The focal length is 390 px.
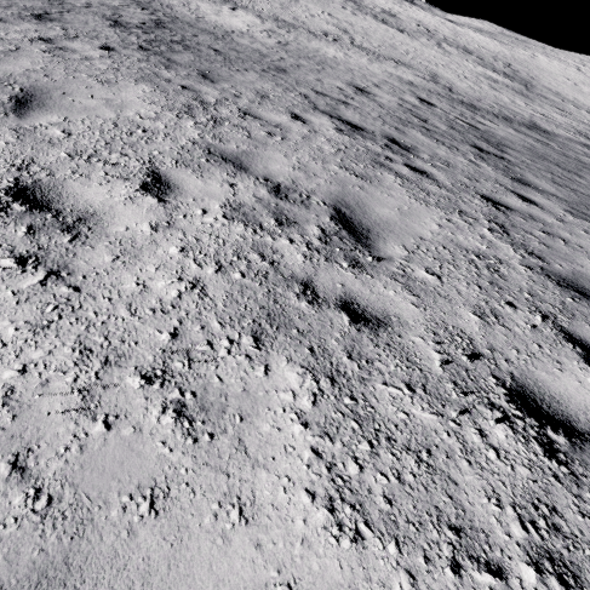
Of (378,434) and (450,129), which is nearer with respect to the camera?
(378,434)

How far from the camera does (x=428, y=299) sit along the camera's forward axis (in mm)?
3256

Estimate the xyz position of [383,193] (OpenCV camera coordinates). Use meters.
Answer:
(1.13, -1.30, 4.88)

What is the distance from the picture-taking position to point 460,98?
16.5 meters

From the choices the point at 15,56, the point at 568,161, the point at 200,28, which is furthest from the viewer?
the point at 200,28

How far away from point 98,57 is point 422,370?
7.71m

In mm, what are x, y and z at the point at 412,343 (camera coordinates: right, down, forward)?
(842, 342, 2784)

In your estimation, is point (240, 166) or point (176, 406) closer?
point (176, 406)

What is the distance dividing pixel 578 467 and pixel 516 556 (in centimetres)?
81

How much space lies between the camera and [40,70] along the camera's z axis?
5488mm

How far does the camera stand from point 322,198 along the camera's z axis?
14.2 feet

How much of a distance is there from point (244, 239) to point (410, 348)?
1621 mm

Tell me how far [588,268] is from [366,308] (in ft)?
10.9

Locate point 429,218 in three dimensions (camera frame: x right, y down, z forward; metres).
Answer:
(1.60, -0.91, 4.58)

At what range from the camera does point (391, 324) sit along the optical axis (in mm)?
2899

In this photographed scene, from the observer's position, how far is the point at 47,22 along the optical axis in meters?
8.06

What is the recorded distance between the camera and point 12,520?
1.51 m

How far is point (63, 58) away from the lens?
624cm

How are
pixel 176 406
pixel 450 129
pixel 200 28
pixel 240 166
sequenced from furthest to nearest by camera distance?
pixel 200 28
pixel 450 129
pixel 240 166
pixel 176 406

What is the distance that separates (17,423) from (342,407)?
159 centimetres

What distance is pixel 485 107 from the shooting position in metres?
16.4

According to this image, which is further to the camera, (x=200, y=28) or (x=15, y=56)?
(x=200, y=28)

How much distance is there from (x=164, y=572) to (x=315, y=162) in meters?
4.72
